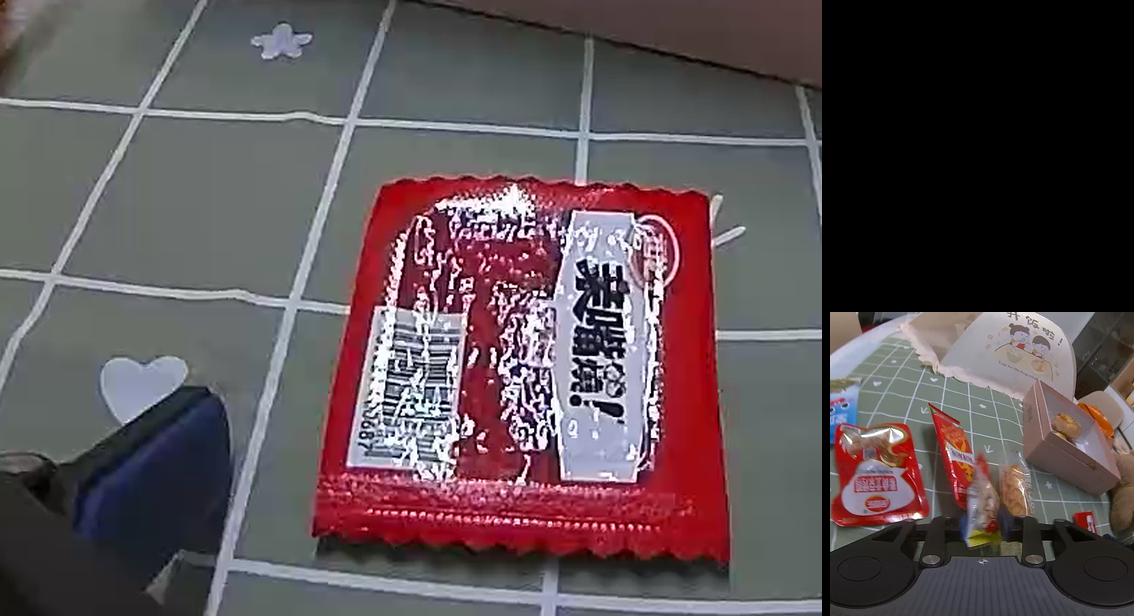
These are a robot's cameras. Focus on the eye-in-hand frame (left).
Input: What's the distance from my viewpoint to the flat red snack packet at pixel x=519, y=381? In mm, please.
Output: 159 millimeters.
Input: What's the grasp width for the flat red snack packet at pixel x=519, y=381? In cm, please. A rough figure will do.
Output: 6 centimeters.
